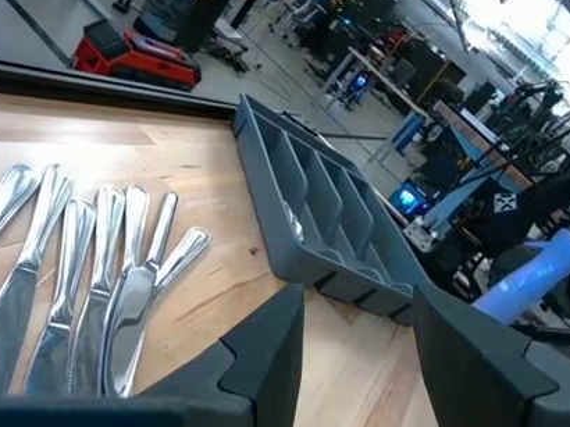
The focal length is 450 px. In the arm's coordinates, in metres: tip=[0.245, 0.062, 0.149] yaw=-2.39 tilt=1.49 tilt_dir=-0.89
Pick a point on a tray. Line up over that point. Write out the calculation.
Tray: at (351, 271)
Spot straight below the gripper: below the picture
Offset right in the picture ≈ 0.116 m
Offset up in the picture ≈ 0.266 m
Picture right, in the arm's axes = (cos(yaw), sin(yaw)) = (cos(-2.39), sin(-2.39)) = (-0.731, -0.683)
Picture up, in the arm's axes = (-sin(yaw), cos(yaw)) = (0.683, -0.731)
Move = offset right × picture right + offset up × picture up = 0.116 × (-0.731, -0.683) + 0.266 × (0.683, -0.731) = (0.097, -0.274) m
Target = tip + move = (0.245, 0.062) + (0.097, -0.274) = (0.342, -0.212) m
Length of the move = √(0.097² + (-0.274)²) = 0.291 m
Lined up to begin with (within 0.02 m)? 0.291 ≥ 0.02, so no
